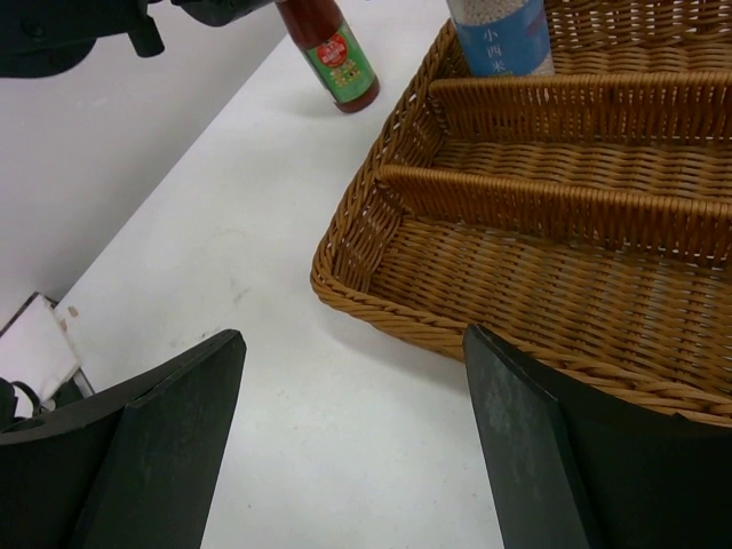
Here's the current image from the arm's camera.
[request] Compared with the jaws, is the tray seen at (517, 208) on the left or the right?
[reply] right
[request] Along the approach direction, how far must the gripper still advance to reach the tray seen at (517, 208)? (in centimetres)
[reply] 12.9 cm
